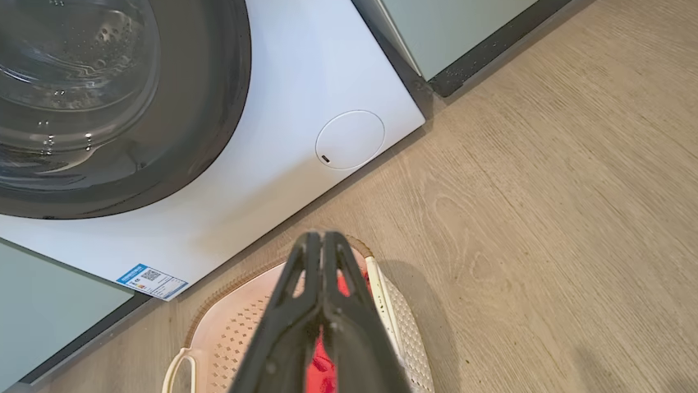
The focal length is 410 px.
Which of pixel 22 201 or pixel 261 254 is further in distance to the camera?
pixel 261 254

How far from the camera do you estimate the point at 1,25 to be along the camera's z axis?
1.267 feet

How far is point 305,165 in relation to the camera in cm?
62.9

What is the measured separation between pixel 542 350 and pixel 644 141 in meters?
0.27

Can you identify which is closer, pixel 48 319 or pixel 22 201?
pixel 22 201

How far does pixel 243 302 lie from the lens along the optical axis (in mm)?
541

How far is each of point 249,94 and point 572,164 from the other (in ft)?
1.38

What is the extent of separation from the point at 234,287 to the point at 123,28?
0.34 meters

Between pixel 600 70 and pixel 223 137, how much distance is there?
1.708 feet

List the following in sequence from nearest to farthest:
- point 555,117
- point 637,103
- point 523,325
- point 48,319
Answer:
point 523,325 → point 637,103 → point 555,117 → point 48,319

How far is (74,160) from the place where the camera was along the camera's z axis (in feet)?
1.63

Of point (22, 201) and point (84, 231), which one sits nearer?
point (22, 201)

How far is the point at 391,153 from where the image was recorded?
0.70 meters

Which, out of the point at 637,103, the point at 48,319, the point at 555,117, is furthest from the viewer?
the point at 48,319

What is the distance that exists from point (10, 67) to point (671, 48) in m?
0.81

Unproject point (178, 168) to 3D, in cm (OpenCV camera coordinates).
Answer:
(-22.7, -3.6, 51.8)

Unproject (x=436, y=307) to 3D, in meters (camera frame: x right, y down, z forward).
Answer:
(0.108, 0.140, 0.528)

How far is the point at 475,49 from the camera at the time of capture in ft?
1.98

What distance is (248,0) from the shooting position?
0.43 m

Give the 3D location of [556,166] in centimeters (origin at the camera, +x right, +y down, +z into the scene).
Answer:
(26.4, -3.9, 53.6)

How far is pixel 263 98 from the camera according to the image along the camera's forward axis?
522mm

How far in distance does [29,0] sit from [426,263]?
0.56 meters

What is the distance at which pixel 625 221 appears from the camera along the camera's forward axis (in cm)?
46.3
